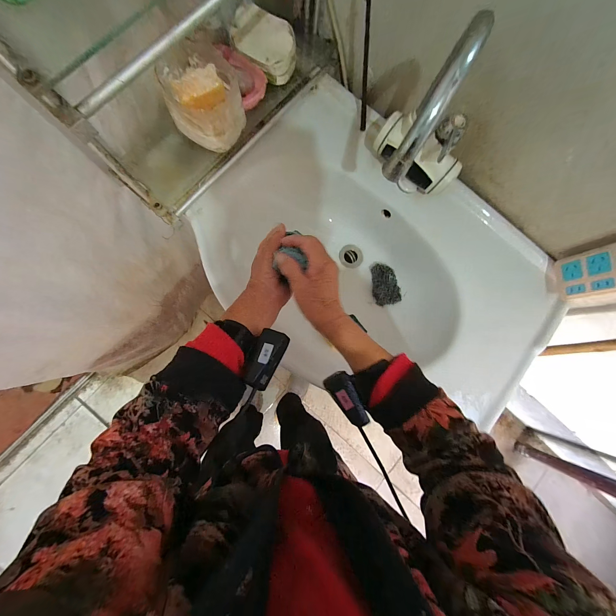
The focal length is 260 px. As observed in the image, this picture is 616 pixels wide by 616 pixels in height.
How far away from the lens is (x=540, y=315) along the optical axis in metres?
0.527

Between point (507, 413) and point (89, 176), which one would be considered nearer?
point (89, 176)

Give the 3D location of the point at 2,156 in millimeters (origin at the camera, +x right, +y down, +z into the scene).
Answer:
(-390, -194, 331)

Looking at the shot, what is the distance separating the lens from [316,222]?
61.9 cm

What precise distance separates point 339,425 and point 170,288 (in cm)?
93.3

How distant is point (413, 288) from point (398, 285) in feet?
0.117

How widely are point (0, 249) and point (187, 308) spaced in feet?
2.417

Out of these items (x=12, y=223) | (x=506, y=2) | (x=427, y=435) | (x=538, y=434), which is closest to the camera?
(x=427, y=435)

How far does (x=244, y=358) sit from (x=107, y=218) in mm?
464

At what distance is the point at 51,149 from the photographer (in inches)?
14.56

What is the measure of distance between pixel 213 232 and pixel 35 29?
0.934 feet

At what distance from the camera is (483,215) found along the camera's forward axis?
0.518 metres

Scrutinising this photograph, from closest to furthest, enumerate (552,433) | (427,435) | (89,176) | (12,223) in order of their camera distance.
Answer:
(427,435) < (12,223) < (89,176) < (552,433)

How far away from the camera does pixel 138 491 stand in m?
0.184

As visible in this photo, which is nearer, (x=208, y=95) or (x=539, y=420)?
(x=208, y=95)

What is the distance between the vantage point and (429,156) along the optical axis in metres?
0.440

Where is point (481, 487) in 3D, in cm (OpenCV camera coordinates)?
(15.1, 15.6, 22.5)

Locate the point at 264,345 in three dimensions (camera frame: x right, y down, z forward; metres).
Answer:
(-0.052, 0.045, 0.308)

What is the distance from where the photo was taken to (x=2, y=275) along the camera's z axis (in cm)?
41.9

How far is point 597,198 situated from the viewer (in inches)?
16.01

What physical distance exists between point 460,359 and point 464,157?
0.397 meters

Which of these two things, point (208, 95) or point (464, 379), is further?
point (464, 379)

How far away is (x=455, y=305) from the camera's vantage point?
529 millimetres
